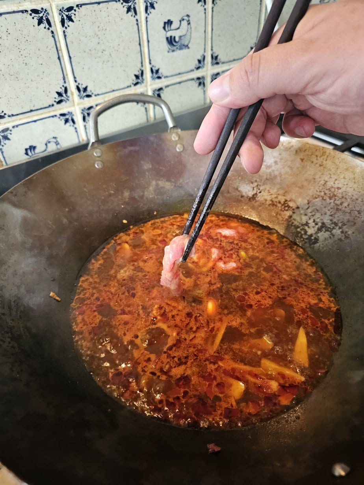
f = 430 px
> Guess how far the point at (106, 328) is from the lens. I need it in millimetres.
457 millimetres.
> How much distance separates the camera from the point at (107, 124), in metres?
0.618 metres.
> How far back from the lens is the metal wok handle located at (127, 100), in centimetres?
52.0 centimetres.
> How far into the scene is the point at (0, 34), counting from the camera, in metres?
0.486 metres.
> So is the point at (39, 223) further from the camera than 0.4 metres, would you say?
Yes.
